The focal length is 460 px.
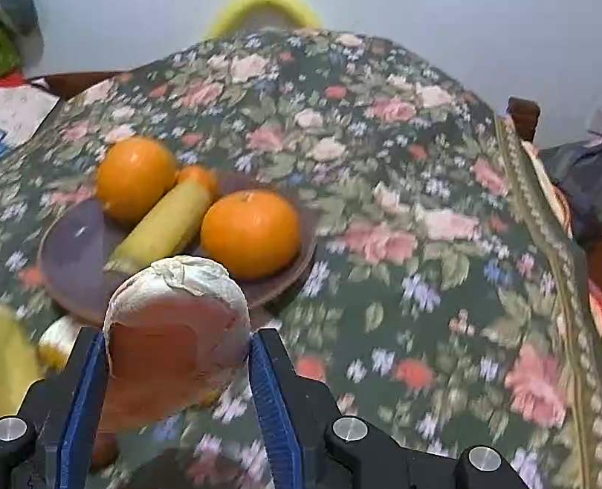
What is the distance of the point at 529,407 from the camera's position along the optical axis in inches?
9.56

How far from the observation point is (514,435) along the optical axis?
0.749ft

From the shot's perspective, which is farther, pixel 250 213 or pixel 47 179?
pixel 47 179

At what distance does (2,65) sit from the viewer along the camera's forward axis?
134.8 cm

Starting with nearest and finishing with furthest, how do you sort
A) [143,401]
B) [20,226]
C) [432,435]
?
[143,401]
[432,435]
[20,226]

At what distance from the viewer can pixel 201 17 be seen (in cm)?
135.6

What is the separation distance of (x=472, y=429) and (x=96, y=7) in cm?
164.7

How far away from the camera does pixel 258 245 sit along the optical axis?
27.1 cm

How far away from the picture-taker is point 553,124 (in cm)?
144.8

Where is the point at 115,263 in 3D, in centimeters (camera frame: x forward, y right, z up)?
(25.2, -10.7, -1.1)

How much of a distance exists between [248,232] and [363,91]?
371 millimetres

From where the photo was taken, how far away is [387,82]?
585mm

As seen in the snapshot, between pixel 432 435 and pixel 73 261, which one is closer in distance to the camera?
pixel 432 435

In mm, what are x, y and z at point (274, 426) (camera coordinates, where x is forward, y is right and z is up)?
(88, -4, -37)

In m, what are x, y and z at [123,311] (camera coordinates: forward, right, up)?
(0.103, -0.042, -0.016)

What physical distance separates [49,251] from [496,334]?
309mm

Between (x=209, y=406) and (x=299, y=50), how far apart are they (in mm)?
522

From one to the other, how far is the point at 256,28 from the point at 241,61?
87.3 cm

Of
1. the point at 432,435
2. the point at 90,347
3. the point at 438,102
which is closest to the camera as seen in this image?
the point at 90,347

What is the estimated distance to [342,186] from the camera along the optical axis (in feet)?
1.263

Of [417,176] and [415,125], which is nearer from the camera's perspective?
[417,176]

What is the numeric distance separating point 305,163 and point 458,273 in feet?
0.693

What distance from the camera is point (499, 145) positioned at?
0.536 m
